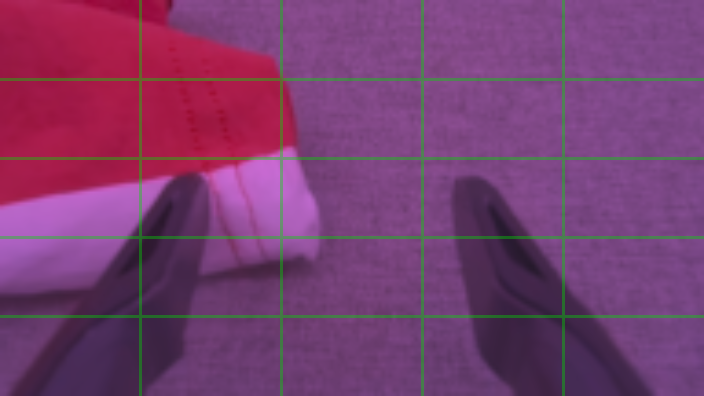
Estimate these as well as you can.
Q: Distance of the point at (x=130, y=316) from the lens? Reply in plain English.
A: Somewhere near 7.5 cm.
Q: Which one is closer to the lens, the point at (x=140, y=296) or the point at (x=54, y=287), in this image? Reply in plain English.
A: The point at (x=140, y=296).
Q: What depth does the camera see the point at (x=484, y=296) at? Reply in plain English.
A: Looks like 8.8 cm.
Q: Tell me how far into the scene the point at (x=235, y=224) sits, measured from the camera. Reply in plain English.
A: Depth: 10.7 cm.
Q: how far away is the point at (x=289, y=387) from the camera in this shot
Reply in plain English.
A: 10.8 cm or so.
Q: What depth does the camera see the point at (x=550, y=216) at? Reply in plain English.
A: Roughly 12.7 cm from the viewpoint.
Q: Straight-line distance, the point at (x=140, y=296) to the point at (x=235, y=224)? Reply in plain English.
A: Looks like 3.1 cm.
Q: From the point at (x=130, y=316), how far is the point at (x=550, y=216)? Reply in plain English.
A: It's about 8.5 cm.
